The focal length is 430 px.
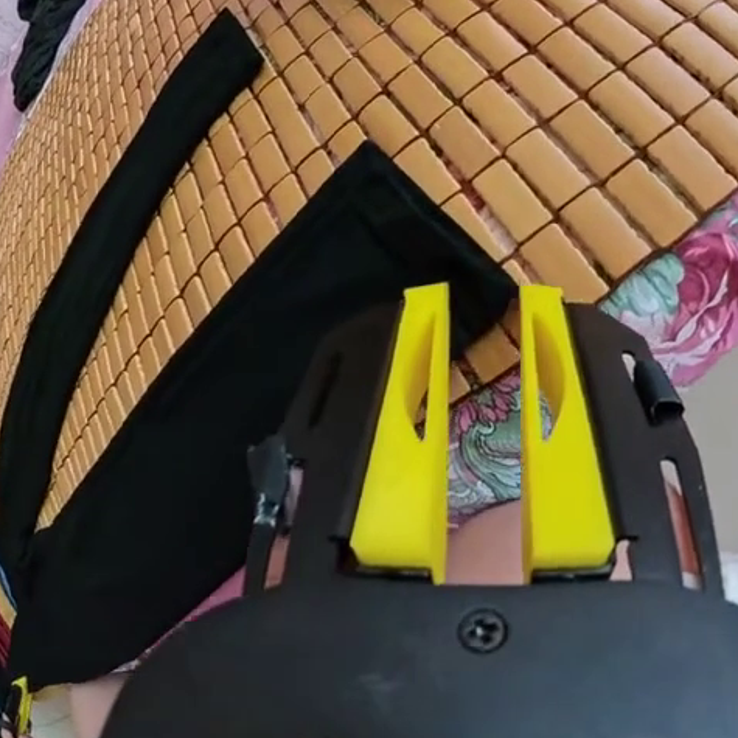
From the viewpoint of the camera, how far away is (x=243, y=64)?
261 millimetres

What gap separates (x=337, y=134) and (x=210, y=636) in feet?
0.757

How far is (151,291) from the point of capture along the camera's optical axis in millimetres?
311

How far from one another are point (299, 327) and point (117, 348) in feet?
0.681

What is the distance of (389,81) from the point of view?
0.660 ft

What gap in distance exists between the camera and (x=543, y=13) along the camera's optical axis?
0.508ft

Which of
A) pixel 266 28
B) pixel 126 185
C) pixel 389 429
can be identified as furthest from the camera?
pixel 126 185

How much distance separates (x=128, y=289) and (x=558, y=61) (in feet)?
1.133

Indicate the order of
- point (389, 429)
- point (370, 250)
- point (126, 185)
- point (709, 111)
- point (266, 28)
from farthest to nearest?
point (126, 185) > point (266, 28) > point (370, 250) > point (709, 111) > point (389, 429)

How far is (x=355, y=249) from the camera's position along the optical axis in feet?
0.692

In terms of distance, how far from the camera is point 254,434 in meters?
0.257

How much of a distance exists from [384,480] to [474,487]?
0.141 meters

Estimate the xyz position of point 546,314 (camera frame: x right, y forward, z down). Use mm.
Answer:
(41, 95, -12)

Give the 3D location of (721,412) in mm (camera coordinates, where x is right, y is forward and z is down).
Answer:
(496, 490, 85)

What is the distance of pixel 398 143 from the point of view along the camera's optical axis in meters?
0.198

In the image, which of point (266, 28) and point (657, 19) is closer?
point (657, 19)

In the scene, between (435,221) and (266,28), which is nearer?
(435,221)

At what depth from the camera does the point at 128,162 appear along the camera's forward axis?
344 mm

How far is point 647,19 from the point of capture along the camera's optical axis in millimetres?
129

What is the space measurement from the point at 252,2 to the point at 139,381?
1.017 feet

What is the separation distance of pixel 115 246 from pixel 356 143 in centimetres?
25.0

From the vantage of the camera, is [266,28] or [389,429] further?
[266,28]

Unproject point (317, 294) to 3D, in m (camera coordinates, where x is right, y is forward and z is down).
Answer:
(-0.027, 0.223, -0.037)
